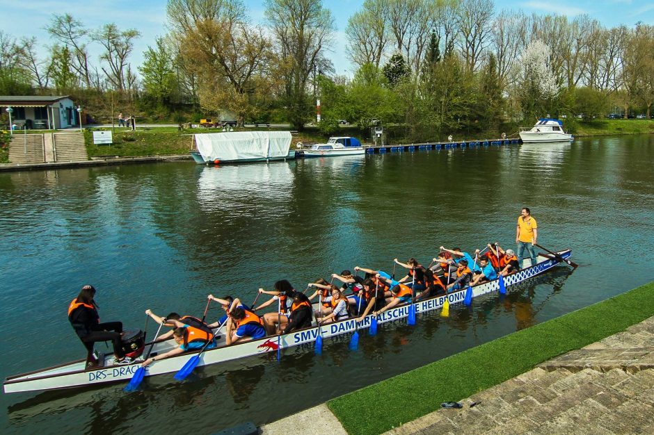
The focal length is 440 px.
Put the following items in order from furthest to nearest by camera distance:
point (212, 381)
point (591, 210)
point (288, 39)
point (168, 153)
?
point (288, 39), point (168, 153), point (591, 210), point (212, 381)

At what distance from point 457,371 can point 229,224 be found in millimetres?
16614

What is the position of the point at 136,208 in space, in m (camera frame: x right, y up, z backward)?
(-11.78, 0.58, -27.28)

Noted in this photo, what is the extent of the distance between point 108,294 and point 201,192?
17.8 meters

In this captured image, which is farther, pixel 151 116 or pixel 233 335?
pixel 151 116

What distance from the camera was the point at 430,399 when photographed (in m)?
8.44

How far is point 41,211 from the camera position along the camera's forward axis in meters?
26.0

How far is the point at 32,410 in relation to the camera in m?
9.49

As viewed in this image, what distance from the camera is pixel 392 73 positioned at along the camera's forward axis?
77.3 meters

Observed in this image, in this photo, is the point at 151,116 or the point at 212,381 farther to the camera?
the point at 151,116

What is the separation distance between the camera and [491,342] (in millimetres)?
10781

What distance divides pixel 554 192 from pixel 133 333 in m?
30.1

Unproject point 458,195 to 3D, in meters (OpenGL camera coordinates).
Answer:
(9.21, 1.53, -30.91)

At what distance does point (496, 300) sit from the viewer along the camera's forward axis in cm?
1466

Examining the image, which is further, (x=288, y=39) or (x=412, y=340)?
(x=288, y=39)

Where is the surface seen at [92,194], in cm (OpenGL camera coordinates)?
(-1645, 158, -3098)

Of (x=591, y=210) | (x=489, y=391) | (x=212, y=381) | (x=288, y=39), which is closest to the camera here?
(x=489, y=391)

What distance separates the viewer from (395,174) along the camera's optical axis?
41.2 metres

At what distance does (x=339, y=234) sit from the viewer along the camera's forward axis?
848 inches

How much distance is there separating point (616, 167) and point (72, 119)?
66262 millimetres

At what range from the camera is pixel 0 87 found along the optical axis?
61875 millimetres

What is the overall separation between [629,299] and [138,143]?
51119mm

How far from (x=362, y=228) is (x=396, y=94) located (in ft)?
174
